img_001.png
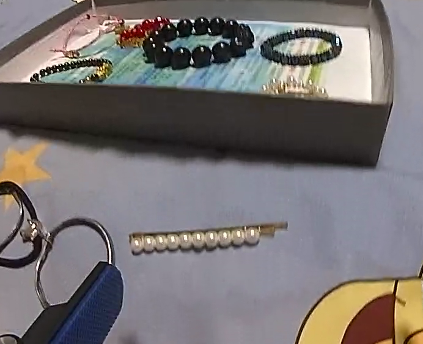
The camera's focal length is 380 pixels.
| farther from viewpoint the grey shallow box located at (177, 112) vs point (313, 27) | Point (313, 27) |
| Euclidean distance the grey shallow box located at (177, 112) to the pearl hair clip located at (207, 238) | 64 mm |
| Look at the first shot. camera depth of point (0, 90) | 221 mm |
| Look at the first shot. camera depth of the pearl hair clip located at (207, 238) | 156 mm |
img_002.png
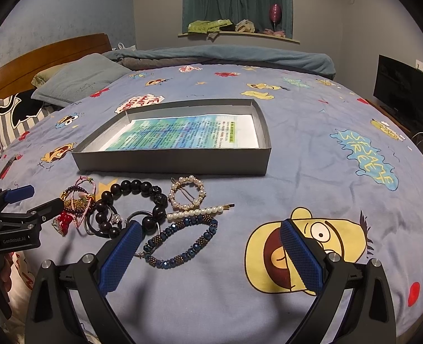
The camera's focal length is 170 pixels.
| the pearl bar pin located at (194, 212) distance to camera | 163 mm |
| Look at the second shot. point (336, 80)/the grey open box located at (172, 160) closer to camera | The grey open box located at (172, 160) |
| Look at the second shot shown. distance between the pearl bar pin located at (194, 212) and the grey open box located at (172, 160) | 65 mm |
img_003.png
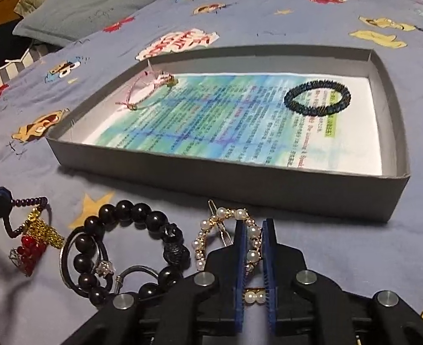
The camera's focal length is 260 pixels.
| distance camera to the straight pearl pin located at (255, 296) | 116 mm |
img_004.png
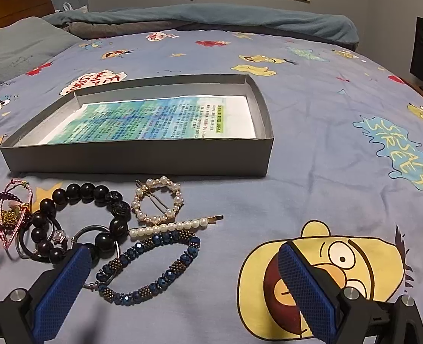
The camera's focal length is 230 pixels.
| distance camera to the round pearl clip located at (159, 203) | 175 mm |
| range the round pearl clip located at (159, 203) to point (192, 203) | 26 mm |
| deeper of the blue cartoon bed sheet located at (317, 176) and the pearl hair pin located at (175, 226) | The blue cartoon bed sheet |
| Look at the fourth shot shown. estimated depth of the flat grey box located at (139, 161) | 186 mm |
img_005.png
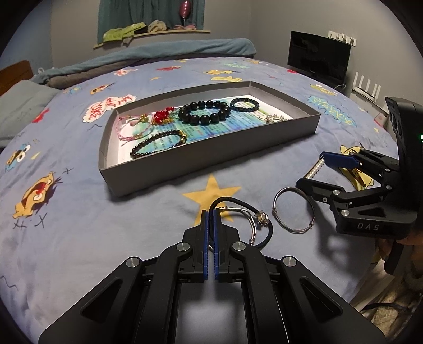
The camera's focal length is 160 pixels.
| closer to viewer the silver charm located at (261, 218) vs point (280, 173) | The silver charm located at (261, 218) |
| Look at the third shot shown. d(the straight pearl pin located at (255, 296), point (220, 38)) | 431 mm |
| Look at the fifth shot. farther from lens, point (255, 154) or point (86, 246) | Point (255, 154) |
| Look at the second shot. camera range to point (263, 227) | 148 mm |
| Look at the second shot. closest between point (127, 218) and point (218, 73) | Point (127, 218) |
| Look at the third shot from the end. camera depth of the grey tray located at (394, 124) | 131 mm |
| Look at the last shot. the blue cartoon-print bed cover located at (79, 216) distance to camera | 119 mm |
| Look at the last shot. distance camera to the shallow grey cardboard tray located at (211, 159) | 160 mm |
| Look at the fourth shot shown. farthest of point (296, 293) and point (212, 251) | Point (212, 251) |
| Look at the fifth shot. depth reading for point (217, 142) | 148 mm |
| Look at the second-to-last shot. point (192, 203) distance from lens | 173 mm |
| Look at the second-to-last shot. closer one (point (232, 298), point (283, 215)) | Point (232, 298) |
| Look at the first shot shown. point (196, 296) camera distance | 144 mm |
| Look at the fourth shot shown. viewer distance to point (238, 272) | 136 mm |
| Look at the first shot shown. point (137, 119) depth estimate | 195 mm |
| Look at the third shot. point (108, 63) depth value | 463 mm |
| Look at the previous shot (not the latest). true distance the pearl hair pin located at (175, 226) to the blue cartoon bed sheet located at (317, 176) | 132 mm |
